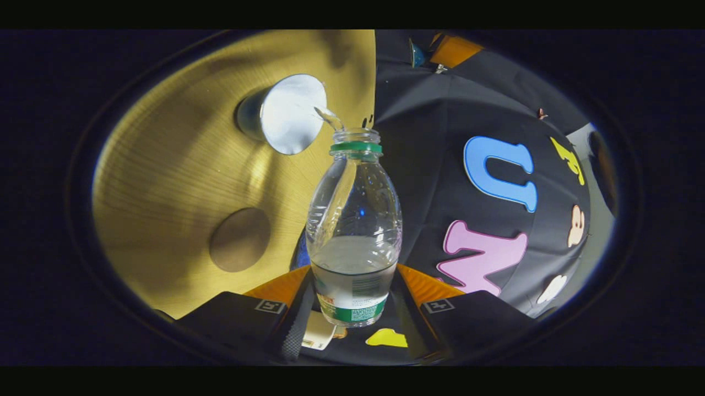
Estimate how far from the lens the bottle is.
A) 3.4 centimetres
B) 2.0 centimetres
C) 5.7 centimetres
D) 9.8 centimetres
D
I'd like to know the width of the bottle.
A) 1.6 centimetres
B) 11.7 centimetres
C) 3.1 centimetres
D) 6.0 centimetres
D
